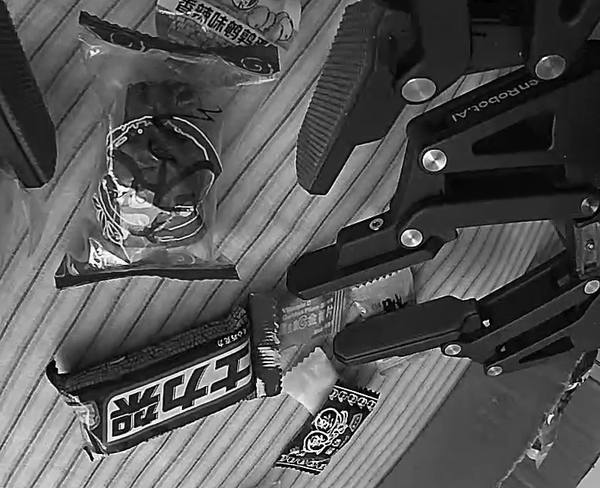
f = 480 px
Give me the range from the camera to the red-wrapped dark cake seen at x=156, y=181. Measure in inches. It's 4 inches away.
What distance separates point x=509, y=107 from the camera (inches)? Maybe 5 inches.
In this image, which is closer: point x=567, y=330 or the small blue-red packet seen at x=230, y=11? The small blue-red packet seen at x=230, y=11.
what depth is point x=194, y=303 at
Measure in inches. Its depth is about 6 inches.
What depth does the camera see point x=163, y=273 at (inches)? Roughly 5 inches.
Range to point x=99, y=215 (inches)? Its depth is about 4 inches.
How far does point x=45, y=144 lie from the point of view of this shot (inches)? It's 4 inches away.
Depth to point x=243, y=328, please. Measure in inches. Depth: 6 inches.
